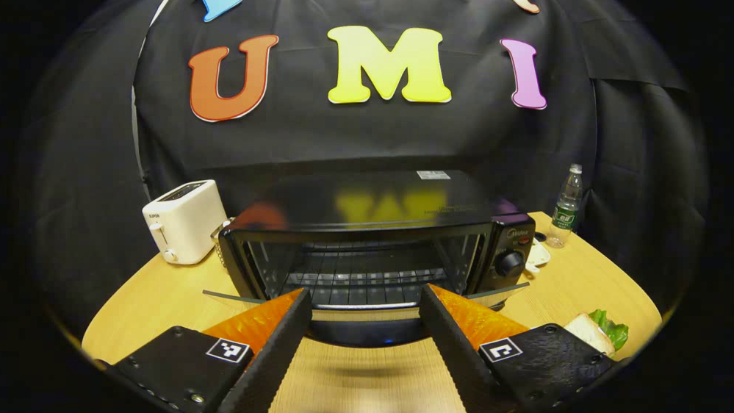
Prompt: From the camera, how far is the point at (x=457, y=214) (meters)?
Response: 0.205m.

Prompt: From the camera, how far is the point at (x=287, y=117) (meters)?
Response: 0.510m.

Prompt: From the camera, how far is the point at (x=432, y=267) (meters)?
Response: 0.319m.

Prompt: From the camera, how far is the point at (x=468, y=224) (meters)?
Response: 0.188m.

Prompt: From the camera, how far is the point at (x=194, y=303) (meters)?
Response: 0.283m.

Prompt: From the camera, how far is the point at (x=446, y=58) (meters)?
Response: 0.490m.

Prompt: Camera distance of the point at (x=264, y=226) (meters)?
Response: 0.198m.

